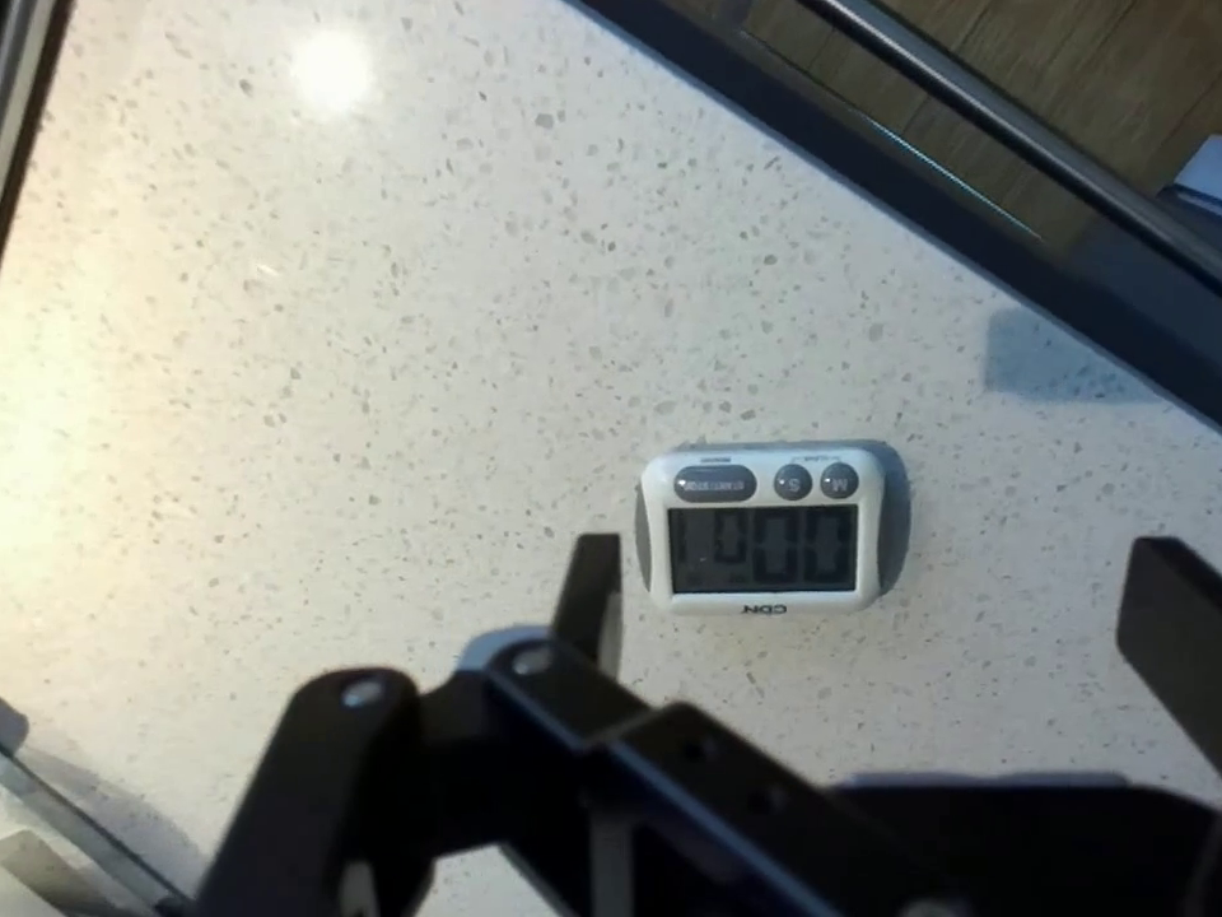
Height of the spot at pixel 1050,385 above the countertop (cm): 0
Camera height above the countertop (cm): 29
